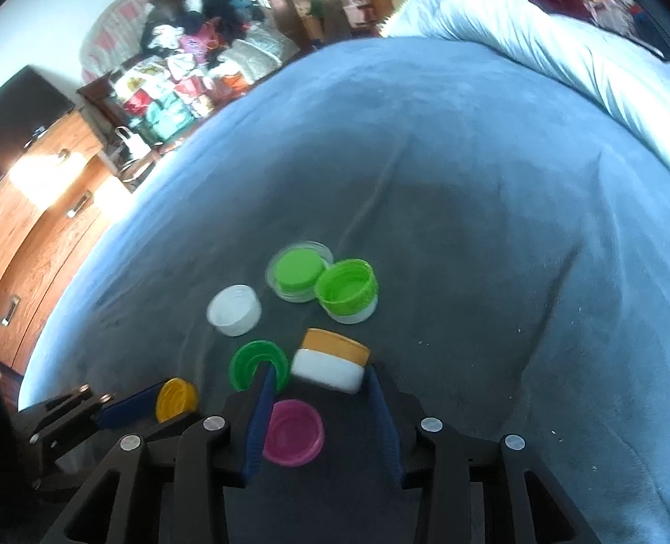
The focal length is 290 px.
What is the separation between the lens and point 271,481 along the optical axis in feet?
0.319

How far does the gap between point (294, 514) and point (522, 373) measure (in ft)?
0.378

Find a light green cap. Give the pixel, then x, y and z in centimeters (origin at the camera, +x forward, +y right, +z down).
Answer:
[298,271], at (15.7, -2.0, 0.0)

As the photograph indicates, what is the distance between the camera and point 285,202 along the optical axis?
0.224 m

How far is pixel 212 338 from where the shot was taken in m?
0.156

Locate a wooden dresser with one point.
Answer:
[30,215]

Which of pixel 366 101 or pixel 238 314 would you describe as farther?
pixel 366 101

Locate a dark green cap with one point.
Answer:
(254, 360)

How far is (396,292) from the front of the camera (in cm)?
14.7

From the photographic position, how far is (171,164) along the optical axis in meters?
0.391

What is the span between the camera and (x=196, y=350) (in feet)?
0.501

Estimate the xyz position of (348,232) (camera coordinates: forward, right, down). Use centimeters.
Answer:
(18.4, 0.9, -2.5)

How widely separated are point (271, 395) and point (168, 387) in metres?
0.079

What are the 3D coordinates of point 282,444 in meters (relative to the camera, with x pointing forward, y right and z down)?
(0.104, -0.022, 0.073)

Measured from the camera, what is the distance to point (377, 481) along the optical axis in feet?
0.293

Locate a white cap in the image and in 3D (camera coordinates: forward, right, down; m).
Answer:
(234, 311), at (0.149, -0.055, 0.021)

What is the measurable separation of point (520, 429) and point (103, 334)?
0.977 feet

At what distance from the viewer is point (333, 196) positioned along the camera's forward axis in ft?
0.697

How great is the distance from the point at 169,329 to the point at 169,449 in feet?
0.415

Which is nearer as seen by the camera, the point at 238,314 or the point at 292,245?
the point at 238,314

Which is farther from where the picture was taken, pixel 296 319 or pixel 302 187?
pixel 302 187

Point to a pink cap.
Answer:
(294, 432)
